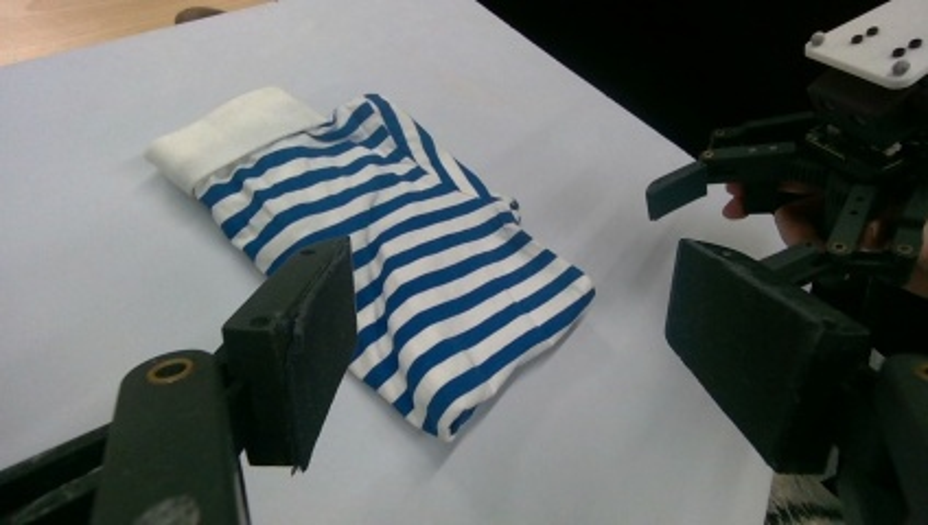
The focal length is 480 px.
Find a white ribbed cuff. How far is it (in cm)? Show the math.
Pixel: (261, 114)
Edges: (164, 172), (296, 99)
Span in the image = sqrt((296 - 164)^2 + (172 - 99)^2) = 151 px
True span ≈ 8.4 cm
Depth = focal length * true span / span in the image = 480 * 8.4 / 151 = 26.7 cm
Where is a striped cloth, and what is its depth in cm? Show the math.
Pixel: (471, 300)
Edges: (245, 94), (513, 370)
Span in the image = sqrt((513 - 245)^2 + (370 - 94)^2) = 385 px
True span ≈ 21.4 cm
Depth = focal length * true span / span in the image = 480 * 21.4 / 385 = 26.7 cm
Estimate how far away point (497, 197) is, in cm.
31.1
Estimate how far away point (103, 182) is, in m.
0.25
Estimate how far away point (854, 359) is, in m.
0.07
